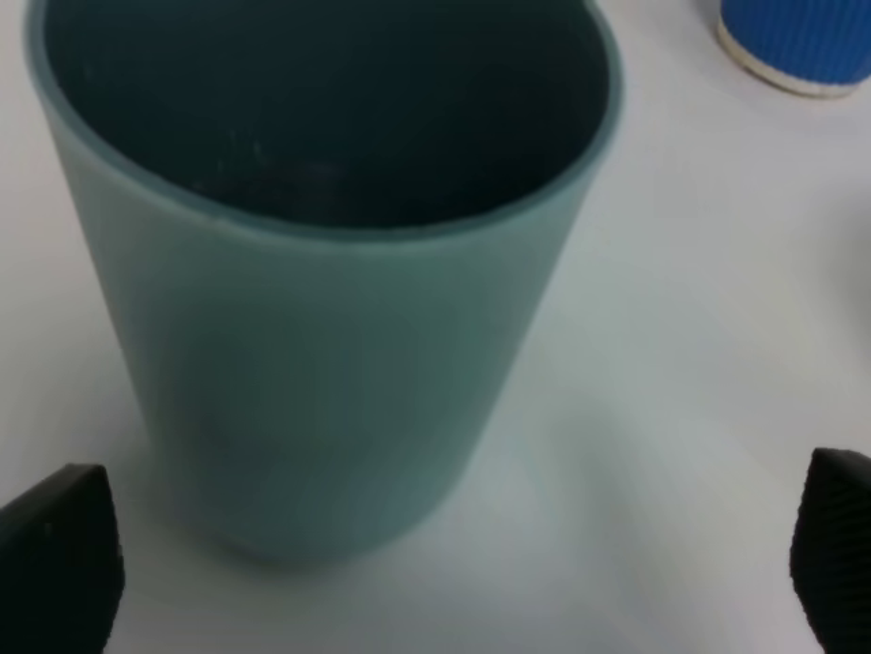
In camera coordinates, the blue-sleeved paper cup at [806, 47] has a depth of 0.284 m.
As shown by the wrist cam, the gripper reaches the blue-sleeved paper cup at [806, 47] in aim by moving up.
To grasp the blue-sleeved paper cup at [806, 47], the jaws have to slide right.
